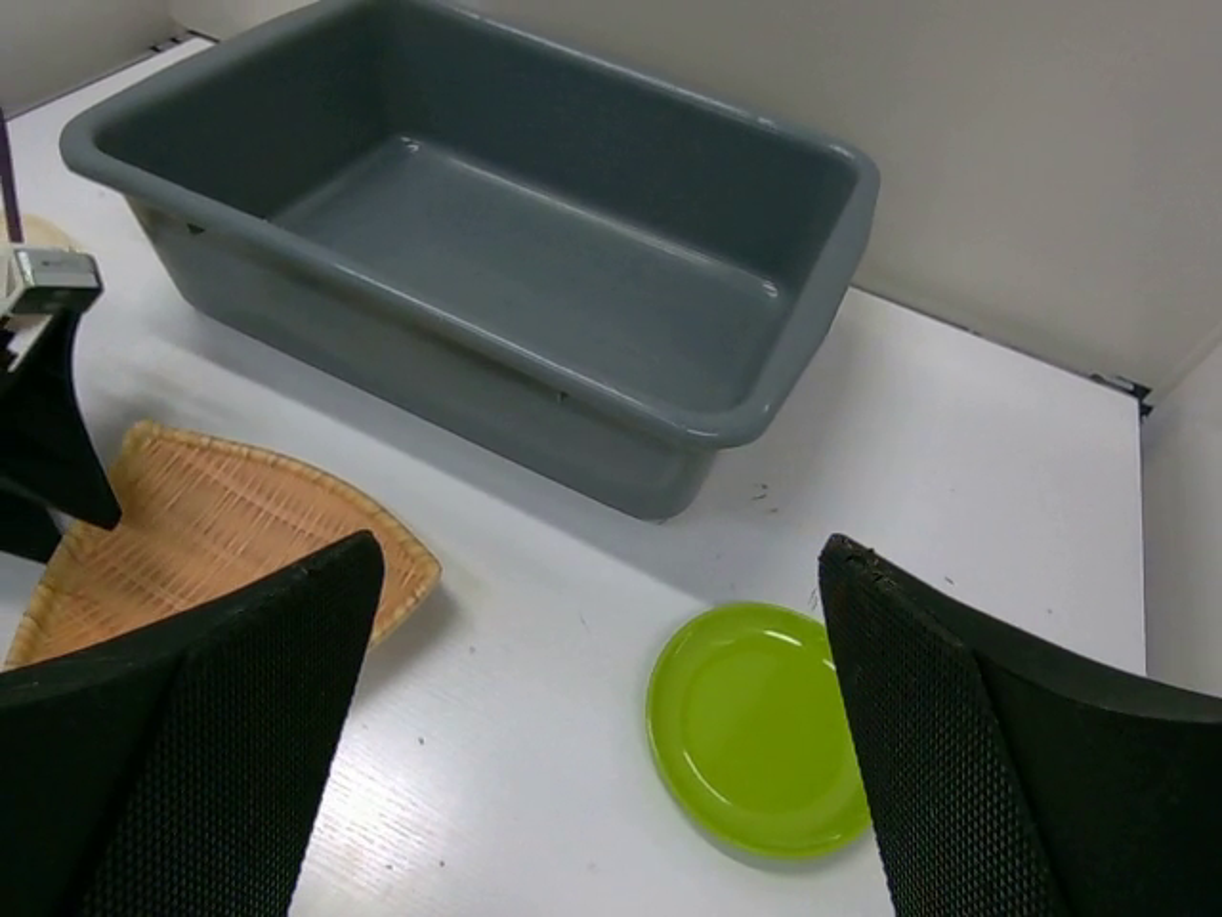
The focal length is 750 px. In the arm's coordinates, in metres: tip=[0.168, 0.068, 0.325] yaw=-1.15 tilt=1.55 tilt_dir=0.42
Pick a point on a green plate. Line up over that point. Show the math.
Green plate: pixel (749, 726)
Spot straight below the gripper: (544, 860)
Error right in the image ~ 0.116 m
Error up in the image ~ 0.075 m
Image right, in the arm's axes = (cos(yaw), sin(yaw)) = (cos(-1.15), sin(-1.15)) = (0.408, -0.913)
Image up, in the arm's axes = (-sin(yaw), cos(yaw)) = (0.913, 0.408)
Move = error right * image right + error up * image up = 0.116 * (0.408, -0.913) + 0.075 * (0.913, 0.408) = (0.116, -0.075) m
New position = tip + move = (0.168, 0.068) + (0.116, -0.075) = (0.284, -0.007) m
Length of the move = sqrt(0.116**2 + (-0.075)**2) = 0.138 m
Lined up to begin with (within 0.02 m)? 0.138 >= 0.02, so no
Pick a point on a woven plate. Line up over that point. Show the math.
Woven plate: pixel (218, 511)
Spot straight below the gripper: (544, 860)
Error right in the image ~ -0.223 m
Error up in the image ~ 0.187 m
Image right, in the arm's axes = (cos(yaw), sin(yaw)) = (cos(-1.15), sin(-1.15)) = (0.408, -0.913)
Image up, in the arm's axes = (-sin(yaw), cos(yaw)) = (0.913, 0.408)
Move = error right * image right + error up * image up = -0.223 * (0.408, -0.913) + 0.187 * (0.913, 0.408) = (0.080, 0.280) m
New position = tip + move = (0.168, 0.068) + (0.080, 0.280) = (0.248, 0.348) m
Length of the move = sqrt(0.080**2 + 0.280**2) = 0.291 m
Lined up to begin with (within 0.02 m)? 0.291 >= 0.02, so no
